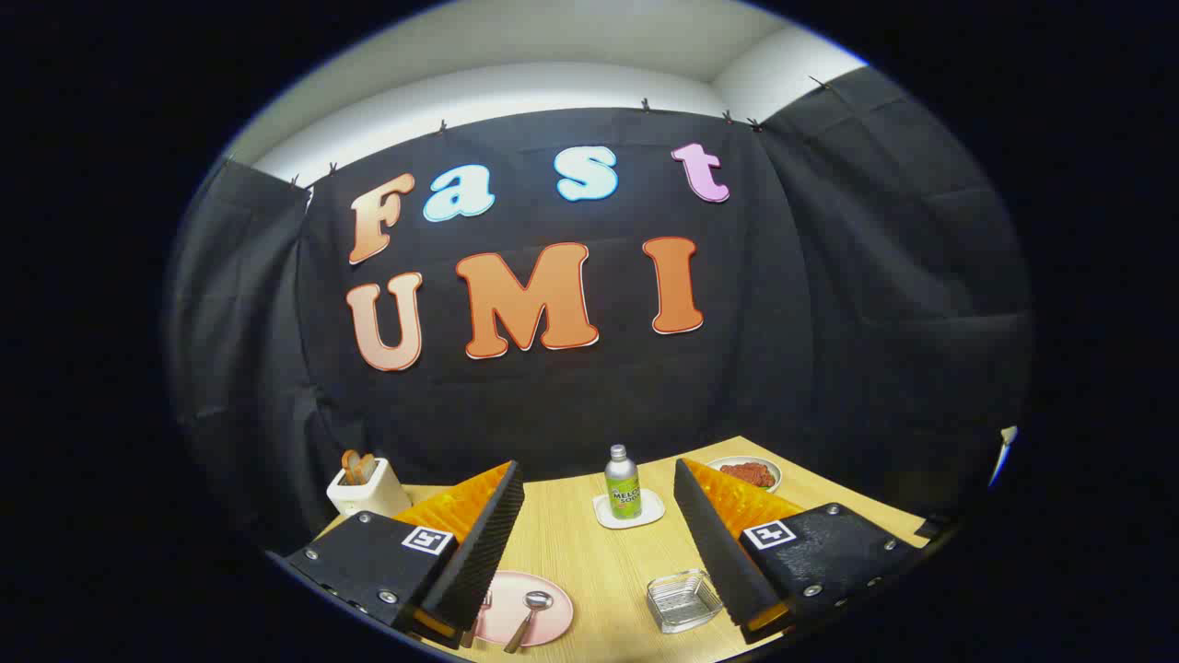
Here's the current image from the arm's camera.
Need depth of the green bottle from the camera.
46.7 cm
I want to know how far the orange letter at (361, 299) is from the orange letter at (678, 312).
92.9 cm
